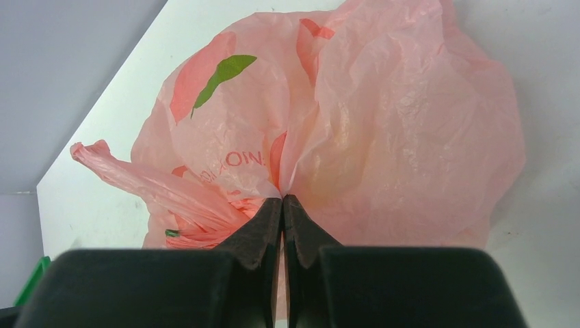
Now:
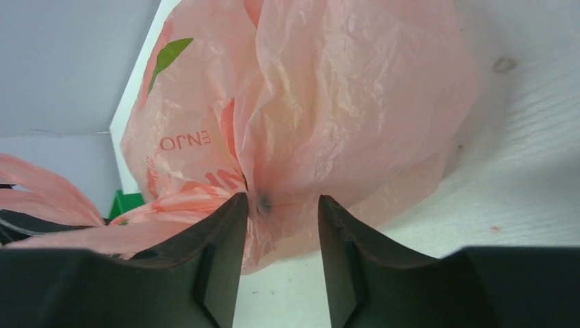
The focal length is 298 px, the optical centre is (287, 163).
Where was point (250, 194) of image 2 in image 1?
moved
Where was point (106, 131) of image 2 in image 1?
[30, 191]
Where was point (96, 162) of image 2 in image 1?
[12, 226]
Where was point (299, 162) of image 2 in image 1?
moved
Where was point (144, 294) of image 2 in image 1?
on the gripper
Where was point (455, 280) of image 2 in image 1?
on the gripper
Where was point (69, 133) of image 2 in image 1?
out of view
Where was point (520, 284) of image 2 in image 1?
on the gripper
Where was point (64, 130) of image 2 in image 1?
out of view
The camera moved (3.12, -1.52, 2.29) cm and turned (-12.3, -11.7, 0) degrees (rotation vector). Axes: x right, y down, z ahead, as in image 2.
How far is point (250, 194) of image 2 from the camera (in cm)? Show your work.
Match in image 1: it moved, so can't triangulate
Estimated depth: about 14.3 cm
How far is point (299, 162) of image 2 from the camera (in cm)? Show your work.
Match in image 1: it moved, so can't triangulate
Estimated depth: about 14.3 cm
